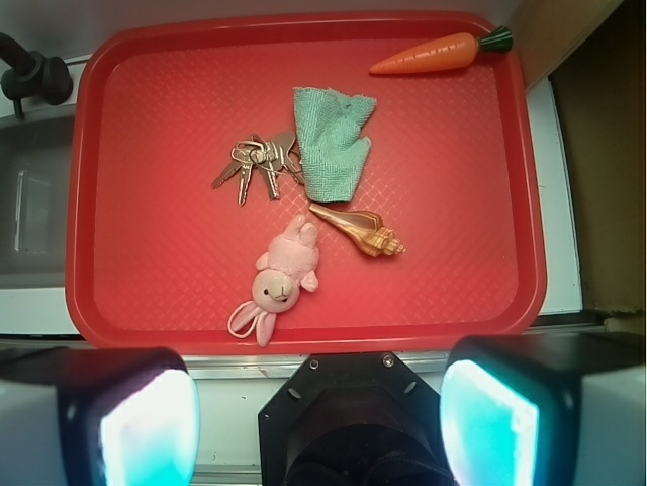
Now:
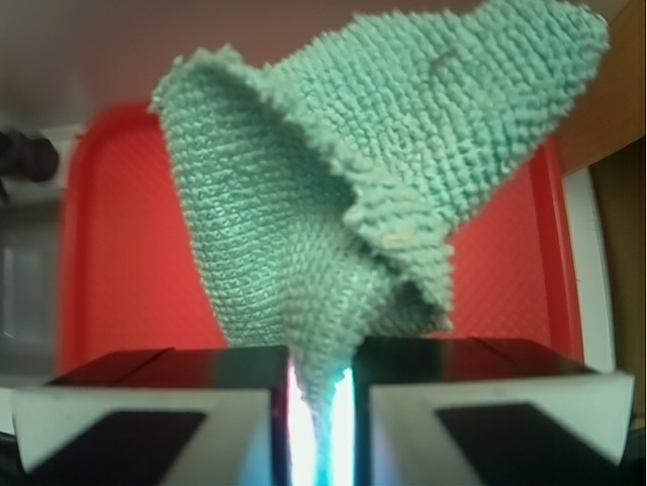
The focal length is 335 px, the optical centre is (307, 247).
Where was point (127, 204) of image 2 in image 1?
[134, 116]
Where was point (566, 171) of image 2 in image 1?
[528, 85]
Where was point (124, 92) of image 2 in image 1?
[133, 15]
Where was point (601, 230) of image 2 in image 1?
[563, 142]
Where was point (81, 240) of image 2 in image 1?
[92, 148]
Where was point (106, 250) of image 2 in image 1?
[114, 157]
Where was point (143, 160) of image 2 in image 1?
[148, 78]
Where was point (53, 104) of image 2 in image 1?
[69, 29]
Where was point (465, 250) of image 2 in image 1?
[437, 155]
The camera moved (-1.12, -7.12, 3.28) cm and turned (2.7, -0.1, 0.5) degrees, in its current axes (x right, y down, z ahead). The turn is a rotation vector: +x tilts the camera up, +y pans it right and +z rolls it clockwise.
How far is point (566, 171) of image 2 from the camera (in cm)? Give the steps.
Same point in image 1: (528, 85)
Lens distortion: too large to triangulate
Depth by eye: about 25.6 cm
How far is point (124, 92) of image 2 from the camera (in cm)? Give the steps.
Same point in image 1: (133, 15)
Lens distortion: too large to triangulate
Depth by eye: about 26.3 cm
